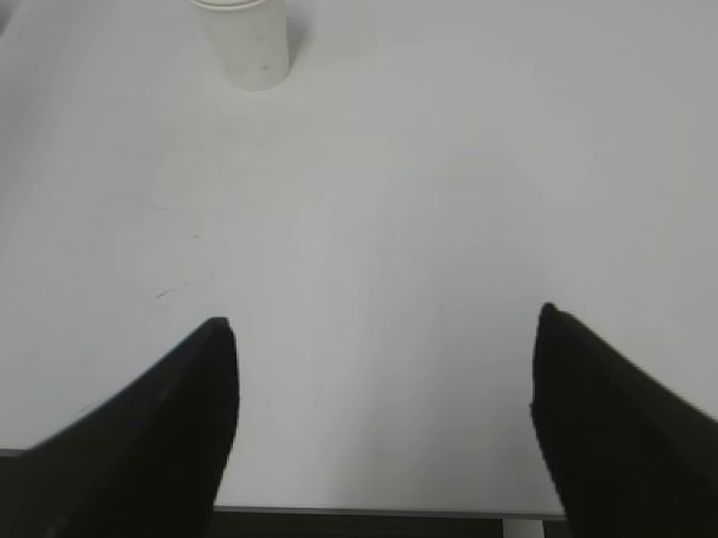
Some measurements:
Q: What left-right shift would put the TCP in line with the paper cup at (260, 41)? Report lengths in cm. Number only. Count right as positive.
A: -8.5
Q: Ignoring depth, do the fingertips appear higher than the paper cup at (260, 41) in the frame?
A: no
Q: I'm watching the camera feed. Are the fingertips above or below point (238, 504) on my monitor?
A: above
